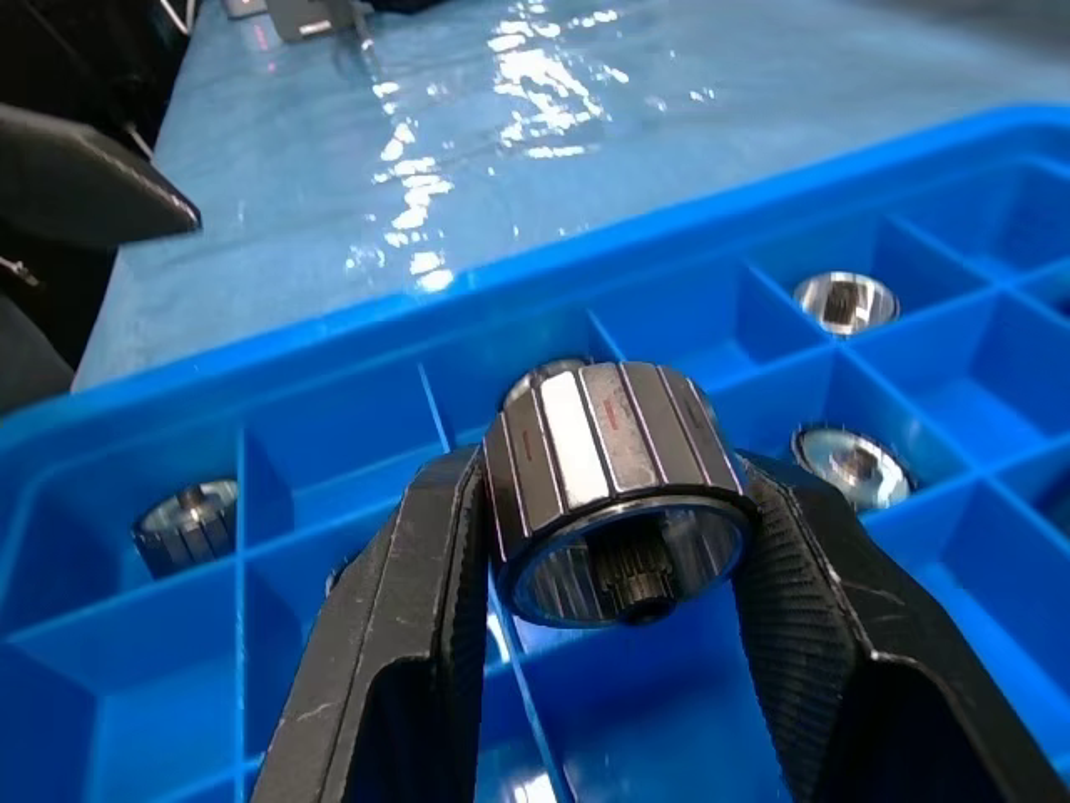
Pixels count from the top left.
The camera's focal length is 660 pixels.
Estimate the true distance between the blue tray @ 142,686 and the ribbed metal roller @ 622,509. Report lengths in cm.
approximately 15.1 centimeters
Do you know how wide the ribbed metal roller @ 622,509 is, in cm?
approximately 3.1 centimeters
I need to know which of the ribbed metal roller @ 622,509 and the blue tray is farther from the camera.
the blue tray
